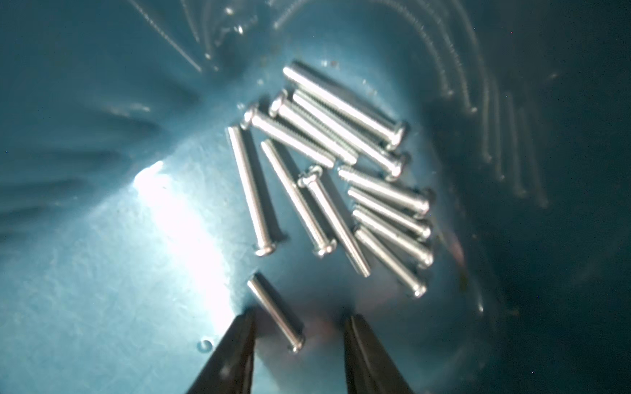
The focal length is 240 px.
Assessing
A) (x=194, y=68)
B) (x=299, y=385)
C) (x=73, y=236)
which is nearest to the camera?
(x=194, y=68)

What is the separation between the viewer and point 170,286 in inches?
3.66

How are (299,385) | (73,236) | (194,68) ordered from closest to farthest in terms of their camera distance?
(194,68) < (73,236) < (299,385)

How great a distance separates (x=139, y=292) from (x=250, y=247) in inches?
1.84

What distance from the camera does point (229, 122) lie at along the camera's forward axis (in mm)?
81

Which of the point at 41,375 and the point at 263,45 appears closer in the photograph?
the point at 263,45

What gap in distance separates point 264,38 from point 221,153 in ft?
0.121

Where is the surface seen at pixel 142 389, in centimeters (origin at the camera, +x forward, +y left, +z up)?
(10.2, 7.4, -7.6)

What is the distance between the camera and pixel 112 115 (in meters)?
0.061

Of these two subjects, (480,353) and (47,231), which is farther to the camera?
(480,353)

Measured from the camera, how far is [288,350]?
0.336 ft

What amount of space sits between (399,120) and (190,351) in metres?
0.117

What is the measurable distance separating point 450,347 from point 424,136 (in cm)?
8.4

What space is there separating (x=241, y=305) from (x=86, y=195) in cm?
6.6

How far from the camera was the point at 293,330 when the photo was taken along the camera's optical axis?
9.8cm

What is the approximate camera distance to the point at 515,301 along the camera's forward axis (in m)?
0.091

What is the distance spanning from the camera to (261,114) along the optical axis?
0.264ft

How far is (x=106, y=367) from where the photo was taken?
9.9cm

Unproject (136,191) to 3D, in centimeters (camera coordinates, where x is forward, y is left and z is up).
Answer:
(8.4, 6.4, 0.2)

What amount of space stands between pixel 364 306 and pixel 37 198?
0.376 ft

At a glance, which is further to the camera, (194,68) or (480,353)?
(480,353)

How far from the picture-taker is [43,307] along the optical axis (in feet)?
0.300

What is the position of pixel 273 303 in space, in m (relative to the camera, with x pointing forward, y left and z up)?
(0.096, 0.017, -0.039)
